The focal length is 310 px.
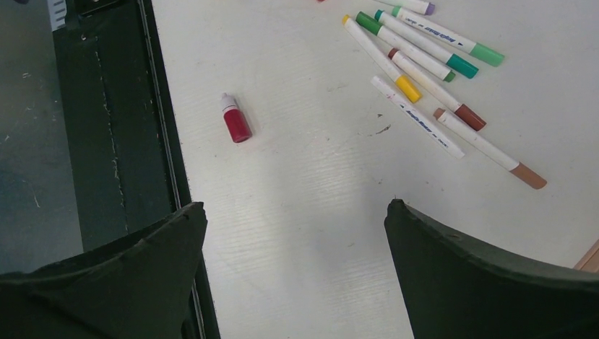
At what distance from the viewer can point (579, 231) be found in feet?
0.967

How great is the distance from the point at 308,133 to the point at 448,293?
0.891ft

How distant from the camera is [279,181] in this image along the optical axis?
0.349 meters

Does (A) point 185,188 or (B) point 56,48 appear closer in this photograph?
(A) point 185,188

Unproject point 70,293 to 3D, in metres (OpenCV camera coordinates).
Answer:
(-0.045, 0.024, 0.060)

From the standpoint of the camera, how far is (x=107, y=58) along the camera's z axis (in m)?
0.402

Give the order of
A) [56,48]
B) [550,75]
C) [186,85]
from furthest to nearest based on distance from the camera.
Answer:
[56,48]
[186,85]
[550,75]

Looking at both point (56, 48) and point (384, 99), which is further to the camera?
point (56, 48)

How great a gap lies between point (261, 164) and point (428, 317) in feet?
0.894

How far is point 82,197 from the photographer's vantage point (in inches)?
15.48

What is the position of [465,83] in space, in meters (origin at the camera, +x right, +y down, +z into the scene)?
(0.172, -0.089, 0.322)

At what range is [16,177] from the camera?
0.414 m

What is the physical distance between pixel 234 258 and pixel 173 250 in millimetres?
255

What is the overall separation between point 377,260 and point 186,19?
1.192 ft

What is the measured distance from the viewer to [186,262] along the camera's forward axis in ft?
0.400

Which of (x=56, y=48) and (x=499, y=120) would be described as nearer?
(x=499, y=120)

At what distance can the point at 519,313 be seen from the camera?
0.199 ft

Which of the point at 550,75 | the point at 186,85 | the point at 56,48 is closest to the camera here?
the point at 550,75

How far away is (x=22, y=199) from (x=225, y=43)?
34.2 centimetres

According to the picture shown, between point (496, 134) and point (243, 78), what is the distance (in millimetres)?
280

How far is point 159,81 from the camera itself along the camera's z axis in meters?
0.388

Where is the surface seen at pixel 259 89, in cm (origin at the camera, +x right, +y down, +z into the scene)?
(-4.7, -9.3, 36.2)

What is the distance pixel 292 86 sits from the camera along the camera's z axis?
0.355 m
